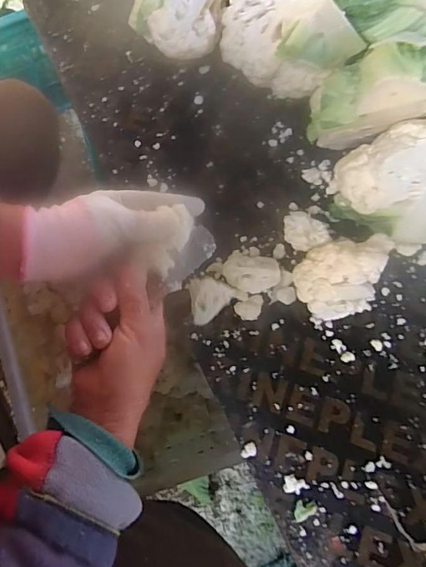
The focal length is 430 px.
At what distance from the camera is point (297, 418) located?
45.5 centimetres

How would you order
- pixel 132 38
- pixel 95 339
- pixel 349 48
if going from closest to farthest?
pixel 95 339 < pixel 349 48 < pixel 132 38

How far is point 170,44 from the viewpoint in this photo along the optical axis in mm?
407

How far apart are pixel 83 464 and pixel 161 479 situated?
9.48 inches

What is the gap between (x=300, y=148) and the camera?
1.606 feet

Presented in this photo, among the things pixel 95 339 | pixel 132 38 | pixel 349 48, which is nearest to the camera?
pixel 95 339

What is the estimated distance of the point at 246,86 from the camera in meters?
0.491

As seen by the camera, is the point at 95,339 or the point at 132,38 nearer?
the point at 95,339

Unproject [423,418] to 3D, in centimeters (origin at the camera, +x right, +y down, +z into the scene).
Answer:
(18.4, 11.8, 47.5)

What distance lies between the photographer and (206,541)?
16.13 inches

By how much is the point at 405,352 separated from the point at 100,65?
44.7 cm

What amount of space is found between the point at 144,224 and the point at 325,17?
0.255 meters

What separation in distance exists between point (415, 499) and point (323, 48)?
42.3 centimetres

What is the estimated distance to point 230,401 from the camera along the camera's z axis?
0.446 metres

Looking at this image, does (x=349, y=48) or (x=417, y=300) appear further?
(x=417, y=300)

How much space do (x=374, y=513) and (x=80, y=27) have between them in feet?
1.955

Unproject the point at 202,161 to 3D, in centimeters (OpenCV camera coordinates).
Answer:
(-1.7, -14.0, 46.9)

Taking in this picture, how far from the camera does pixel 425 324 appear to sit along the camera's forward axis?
0.488 metres

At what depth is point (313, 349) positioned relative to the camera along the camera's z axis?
46.4 centimetres

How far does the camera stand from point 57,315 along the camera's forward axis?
0.511 metres

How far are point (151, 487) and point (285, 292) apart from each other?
0.862 ft

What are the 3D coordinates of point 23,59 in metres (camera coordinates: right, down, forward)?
(-0.318, -0.381, 0.622)

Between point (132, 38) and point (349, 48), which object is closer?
point (349, 48)
